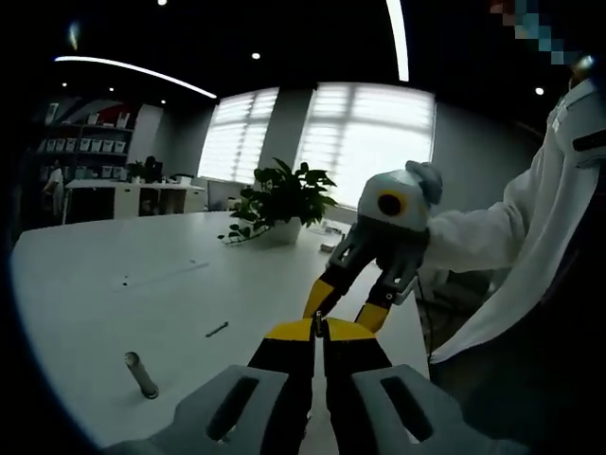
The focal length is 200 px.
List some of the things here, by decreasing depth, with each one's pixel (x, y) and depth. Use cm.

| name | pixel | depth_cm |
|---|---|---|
| white window blind | [238, 128] | 316.1 |
| white window blind | [355, 133] | 236.6 |
| green potted plant | [286, 200] | 81.2 |

